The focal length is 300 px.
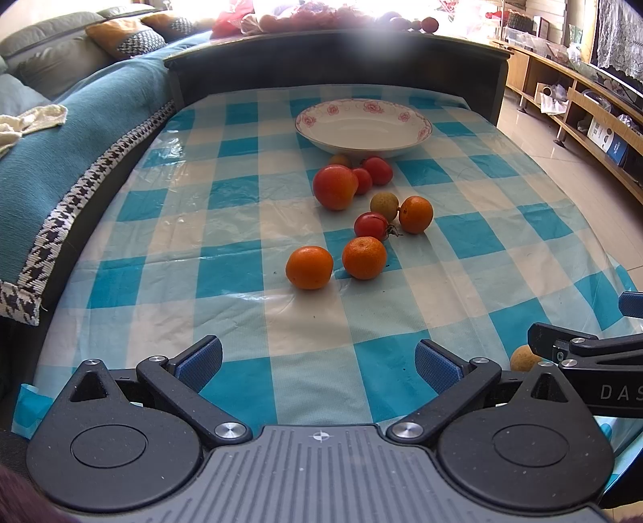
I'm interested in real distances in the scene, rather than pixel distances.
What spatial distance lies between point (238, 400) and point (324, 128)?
367mm

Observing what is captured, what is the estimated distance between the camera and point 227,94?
1.438 feet

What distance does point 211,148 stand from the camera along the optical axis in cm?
38.5

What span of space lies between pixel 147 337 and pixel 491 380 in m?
0.222

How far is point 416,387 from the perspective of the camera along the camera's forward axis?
17.4cm

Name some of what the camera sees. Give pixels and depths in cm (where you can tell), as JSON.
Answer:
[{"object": "teal-covered sofa", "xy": [60, 161]}, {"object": "tan longan", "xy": [384, 205], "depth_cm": 26.2}, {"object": "dark headboard-like panel", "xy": [334, 60], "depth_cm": 42.0}, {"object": "white plate", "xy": [418, 133]}, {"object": "blue-white checked plastic cloth", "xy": [225, 274], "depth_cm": 23.9}]

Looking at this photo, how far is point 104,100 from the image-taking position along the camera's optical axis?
287mm

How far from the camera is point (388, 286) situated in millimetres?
229

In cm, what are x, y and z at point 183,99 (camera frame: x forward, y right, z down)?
(43.2, -24.6, -30.9)

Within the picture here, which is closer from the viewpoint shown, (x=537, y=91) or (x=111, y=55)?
(x=111, y=55)

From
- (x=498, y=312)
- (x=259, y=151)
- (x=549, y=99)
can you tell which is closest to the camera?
(x=498, y=312)

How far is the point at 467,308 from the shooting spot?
0.691 ft

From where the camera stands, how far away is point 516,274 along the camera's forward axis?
0.745ft

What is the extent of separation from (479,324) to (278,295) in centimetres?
15.4

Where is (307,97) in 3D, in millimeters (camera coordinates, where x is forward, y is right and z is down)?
(463, -23, -307)

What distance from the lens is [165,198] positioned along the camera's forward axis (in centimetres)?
30.7

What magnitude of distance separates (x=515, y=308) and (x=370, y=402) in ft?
0.464

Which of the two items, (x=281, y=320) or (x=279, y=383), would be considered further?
(x=281, y=320)
